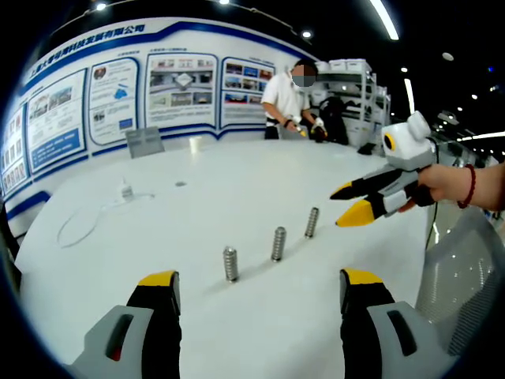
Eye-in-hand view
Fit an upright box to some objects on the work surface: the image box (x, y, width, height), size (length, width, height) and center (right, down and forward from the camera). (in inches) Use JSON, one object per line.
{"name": "metal spring", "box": [223, 246, 15, 37], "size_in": [0.6, 0.3, 2.3], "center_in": [-1.0, 3.7, 7.3]}
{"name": "metal spring", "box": [271, 227, 15, 35], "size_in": [0.6, 0.3, 2.2], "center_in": [1.4, 3.1, 8.7]}

